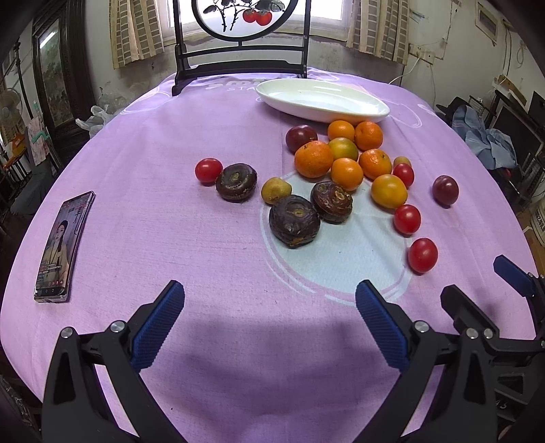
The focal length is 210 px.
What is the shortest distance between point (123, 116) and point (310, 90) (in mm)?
439

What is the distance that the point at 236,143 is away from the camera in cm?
27.1

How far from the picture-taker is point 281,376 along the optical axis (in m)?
0.11

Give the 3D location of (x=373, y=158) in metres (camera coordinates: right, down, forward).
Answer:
(0.122, -0.078, 0.216)

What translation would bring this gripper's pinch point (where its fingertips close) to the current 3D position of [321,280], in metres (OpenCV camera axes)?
(0.041, 0.009, 0.026)

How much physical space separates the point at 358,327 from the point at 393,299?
0.133ft

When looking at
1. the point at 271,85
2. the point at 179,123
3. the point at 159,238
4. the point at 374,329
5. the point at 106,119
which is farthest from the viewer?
the point at 106,119

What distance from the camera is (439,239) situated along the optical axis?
0.588 feet

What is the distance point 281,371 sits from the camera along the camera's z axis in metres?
0.12

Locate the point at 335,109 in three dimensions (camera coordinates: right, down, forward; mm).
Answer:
(130, -224, 351)

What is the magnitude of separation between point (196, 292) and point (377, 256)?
0.518ft

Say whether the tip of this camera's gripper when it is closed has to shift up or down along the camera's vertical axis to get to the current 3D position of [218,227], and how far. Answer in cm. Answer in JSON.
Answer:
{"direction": "up", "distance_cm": 3.2}

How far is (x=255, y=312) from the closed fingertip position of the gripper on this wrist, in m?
0.03

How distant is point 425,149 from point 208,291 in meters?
0.41

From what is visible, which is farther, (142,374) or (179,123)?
(179,123)

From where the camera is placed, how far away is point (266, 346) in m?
0.13

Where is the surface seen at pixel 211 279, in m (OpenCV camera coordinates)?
(-0.046, 0.043, 0.157)

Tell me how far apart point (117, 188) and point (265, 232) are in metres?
0.21

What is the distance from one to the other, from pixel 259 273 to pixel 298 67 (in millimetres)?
542

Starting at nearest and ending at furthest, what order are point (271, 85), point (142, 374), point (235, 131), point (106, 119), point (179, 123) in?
point (142, 374), point (235, 131), point (179, 123), point (271, 85), point (106, 119)

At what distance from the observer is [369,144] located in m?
0.25

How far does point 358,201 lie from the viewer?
21.1 cm

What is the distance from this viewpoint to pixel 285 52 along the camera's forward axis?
84.6cm

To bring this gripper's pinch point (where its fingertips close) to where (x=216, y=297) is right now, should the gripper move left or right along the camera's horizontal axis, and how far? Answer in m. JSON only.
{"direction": "left", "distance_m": 0.040}

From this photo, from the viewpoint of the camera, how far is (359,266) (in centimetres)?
16.3

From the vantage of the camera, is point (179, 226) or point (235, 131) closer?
point (179, 226)

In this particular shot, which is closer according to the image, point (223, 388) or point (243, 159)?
point (223, 388)
